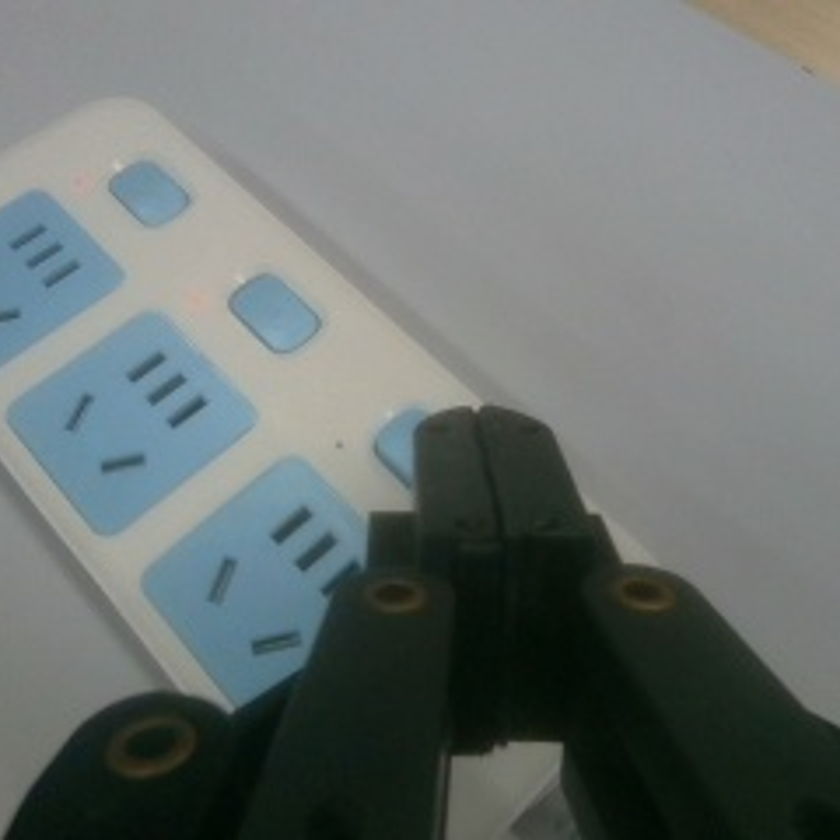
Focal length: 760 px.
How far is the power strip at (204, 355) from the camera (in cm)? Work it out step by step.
Physical size ≈ 6.9 cm
Endpoints: (30, 493), (321, 264)
Size in pixels = √((321 − 30)² + (493 − 264)²) = 370 px
Depth = focal length × physical size ÷ size in pixels = 760 × 6.9 ÷ 370 = 14.2 cm
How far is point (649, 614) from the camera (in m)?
0.069
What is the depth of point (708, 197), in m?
0.200
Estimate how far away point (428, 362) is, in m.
0.144
